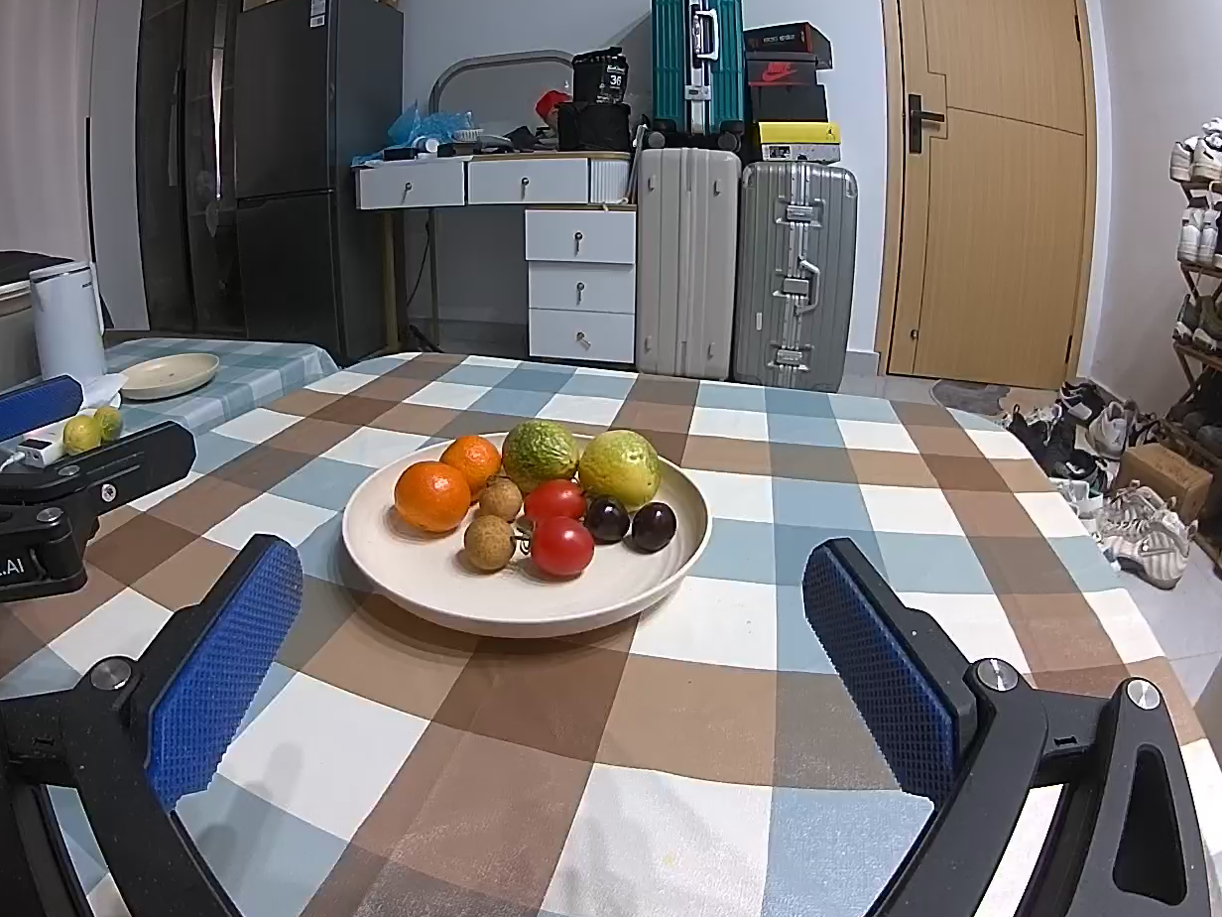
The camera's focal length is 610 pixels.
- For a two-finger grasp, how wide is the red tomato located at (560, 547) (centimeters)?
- Just about 3.0 centimeters.
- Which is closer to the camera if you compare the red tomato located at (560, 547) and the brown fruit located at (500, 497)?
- That would be the red tomato.
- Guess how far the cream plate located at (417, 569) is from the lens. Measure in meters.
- 0.294 meters.
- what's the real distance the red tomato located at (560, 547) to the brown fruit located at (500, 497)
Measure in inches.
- Best guess: 2.4 inches.
